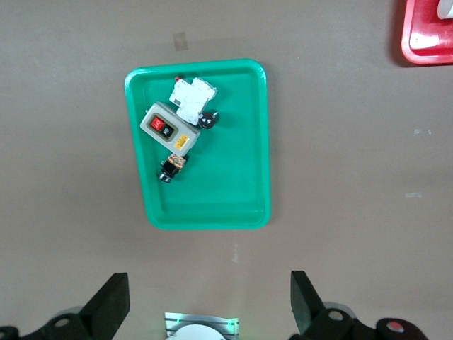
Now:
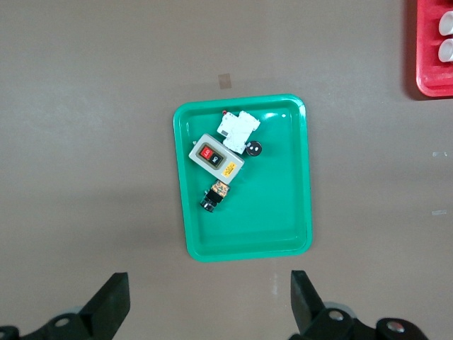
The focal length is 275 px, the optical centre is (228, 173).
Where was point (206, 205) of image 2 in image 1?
[162, 176]
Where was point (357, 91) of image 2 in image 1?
[331, 54]
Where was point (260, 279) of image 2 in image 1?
[221, 247]
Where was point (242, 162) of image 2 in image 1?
[196, 134]
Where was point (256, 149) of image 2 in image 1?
[209, 121]
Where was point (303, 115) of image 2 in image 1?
[263, 85]
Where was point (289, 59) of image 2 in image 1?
[253, 14]
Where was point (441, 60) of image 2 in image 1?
[439, 16]
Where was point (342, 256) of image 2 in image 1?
[304, 231]
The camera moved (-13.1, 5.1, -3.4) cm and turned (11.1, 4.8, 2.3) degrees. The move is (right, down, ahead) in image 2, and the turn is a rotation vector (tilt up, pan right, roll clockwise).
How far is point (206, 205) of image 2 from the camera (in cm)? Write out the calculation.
In image 1: (162, 176)
Lens distortion: small
With the camera's turn undone = (162, 176) rotated by (-11.1, -4.8, -2.3) degrees = (136, 234)
Shift in x = 136 − 206 = -70 px
Pixels from centre = 136 − 228 = -92 px
Depth = (focal length × move right − pixels from centre × move ahead) / shift = (275 × (-13.1) − (-92) × (-3.4)) / (-70) = (-3602.5 − 312.8) / (-70) = -3915.3 / (-70) = 55.9 cm
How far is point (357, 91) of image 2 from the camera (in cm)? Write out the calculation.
In image 1: (331, 54)
Lens distortion: small
With the camera's turn undone = (331, 54) rotated by (-11.1, -4.8, -2.3) degrees = (297, 112)
Shift in x = 297 − 357 = -60 px
Pixels from centre = 297 − 228 = 69 px
Depth = (focal length × move right − pixels from centre × move ahead) / shift = (275 × (-13.1) − 69 × (-3.4)) / (-60) = (-3602.5 − (-234.6)) / (-60) = -3367.9 / (-60) = 56.1 cm
